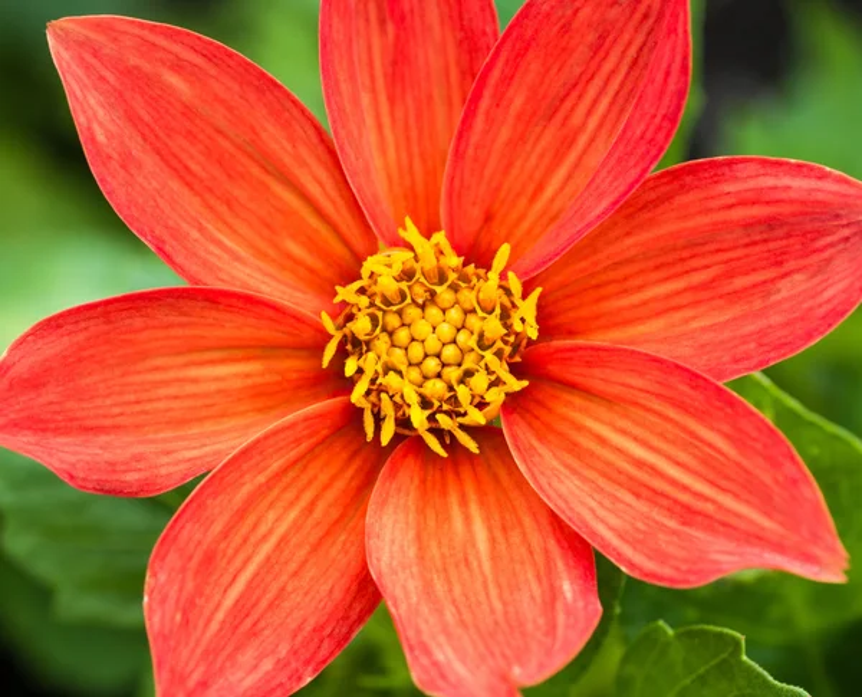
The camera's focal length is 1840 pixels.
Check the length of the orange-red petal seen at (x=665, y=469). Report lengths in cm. 3.2 cm
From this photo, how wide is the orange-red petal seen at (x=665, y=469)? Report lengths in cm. 1.8 cm
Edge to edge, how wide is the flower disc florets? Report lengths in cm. 1.9 cm
